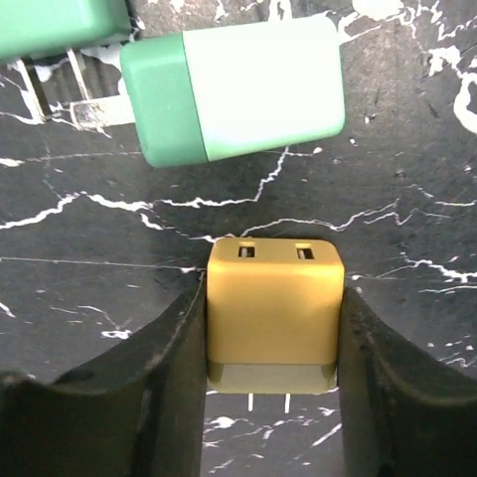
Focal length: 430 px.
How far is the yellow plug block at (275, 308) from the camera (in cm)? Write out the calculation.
Real span ~ 4.8 cm
Edge pixels: (275, 238), (275, 394)
Apparent span = 394 - 238 = 156 px
Distance = focal length * real span / apparent span = 430 * 4.8 / 156 = 13.2 cm
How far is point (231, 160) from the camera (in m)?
0.14
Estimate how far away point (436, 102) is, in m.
0.13
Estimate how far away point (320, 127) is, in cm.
9.5
